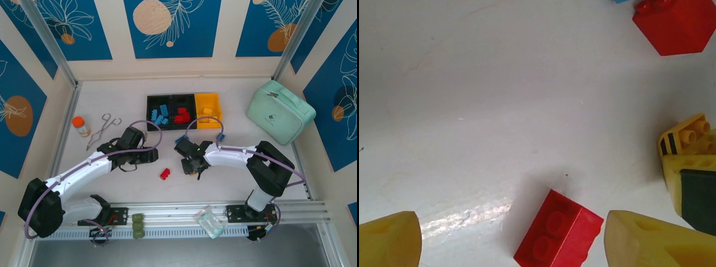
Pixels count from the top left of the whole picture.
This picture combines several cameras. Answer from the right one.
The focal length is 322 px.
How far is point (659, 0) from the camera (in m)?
0.198
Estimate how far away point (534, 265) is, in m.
0.177
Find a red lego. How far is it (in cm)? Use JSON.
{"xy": [559, 242], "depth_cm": 17.1}
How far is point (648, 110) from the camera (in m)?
0.231
